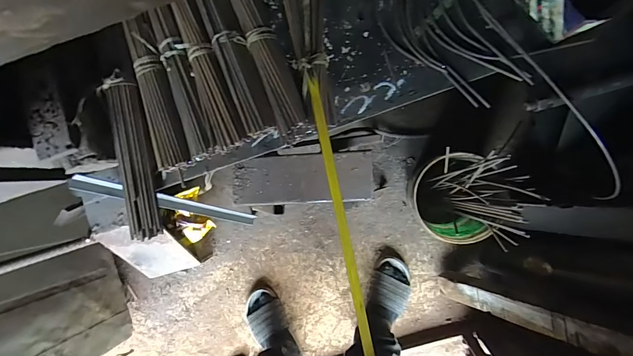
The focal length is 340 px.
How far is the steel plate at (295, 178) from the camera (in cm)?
68.3
